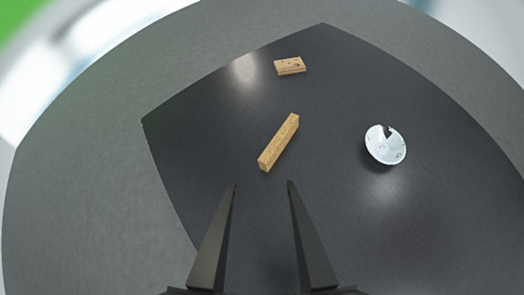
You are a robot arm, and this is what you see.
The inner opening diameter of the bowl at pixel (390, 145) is 8 centimetres.
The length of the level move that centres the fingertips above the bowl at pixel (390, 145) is 24 centimetres.
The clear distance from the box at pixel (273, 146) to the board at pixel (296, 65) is 16 centimetres.
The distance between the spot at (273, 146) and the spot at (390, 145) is 23 centimetres.
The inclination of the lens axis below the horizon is 57°.
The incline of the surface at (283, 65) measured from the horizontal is 1°.
